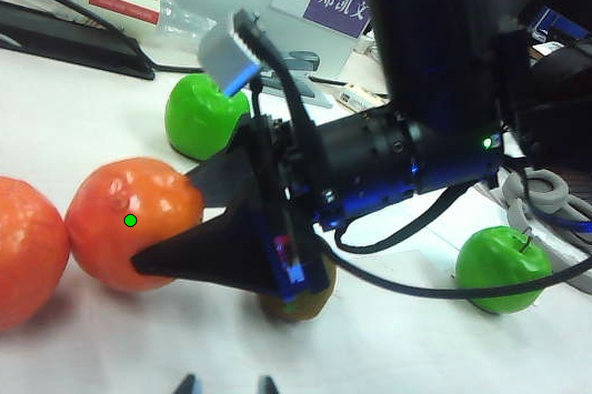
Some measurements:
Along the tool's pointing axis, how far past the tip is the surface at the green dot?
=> Roughly 15.2 cm
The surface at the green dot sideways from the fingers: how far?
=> 6.8 cm to the left
